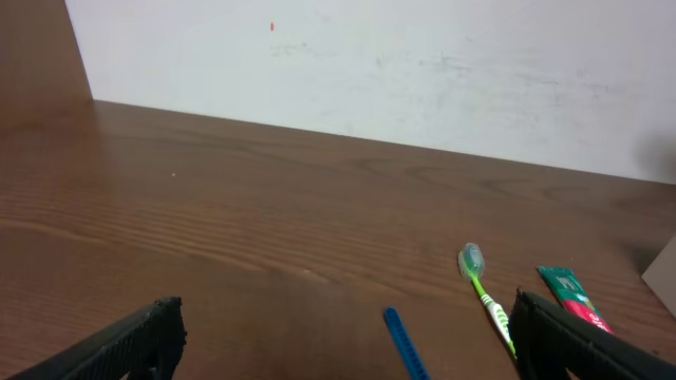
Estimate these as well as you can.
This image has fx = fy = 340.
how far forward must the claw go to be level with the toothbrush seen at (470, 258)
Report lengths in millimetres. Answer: 207 millimetres
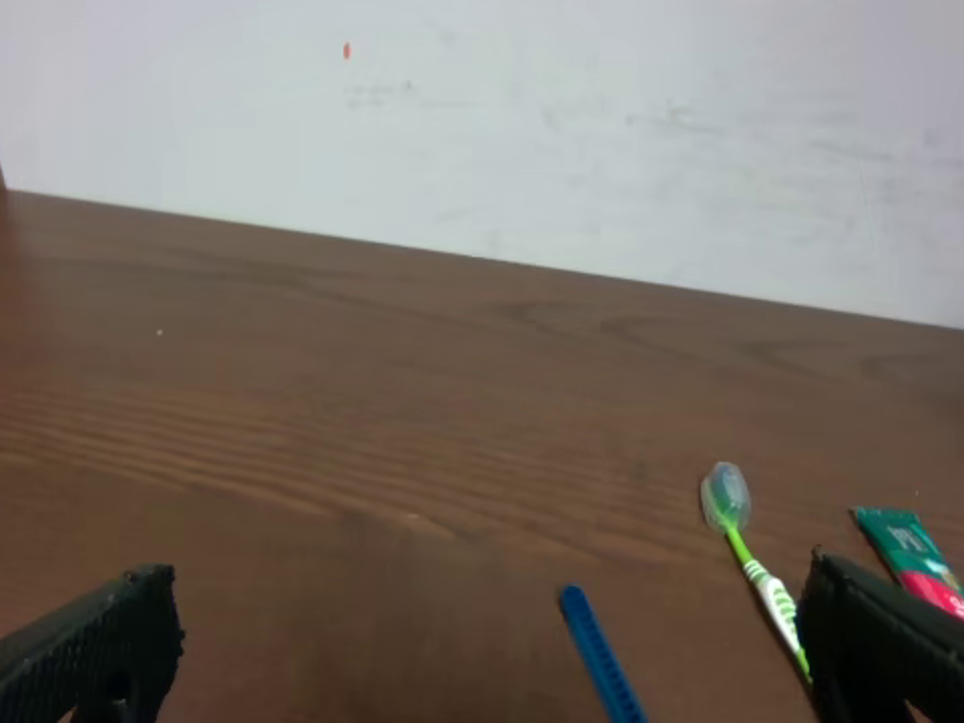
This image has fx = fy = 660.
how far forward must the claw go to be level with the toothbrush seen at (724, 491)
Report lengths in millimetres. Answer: 207 millimetres
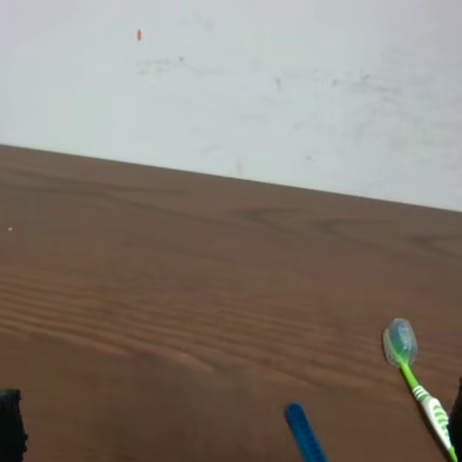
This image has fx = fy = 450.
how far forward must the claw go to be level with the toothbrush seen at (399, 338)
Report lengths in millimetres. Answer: 208 millimetres
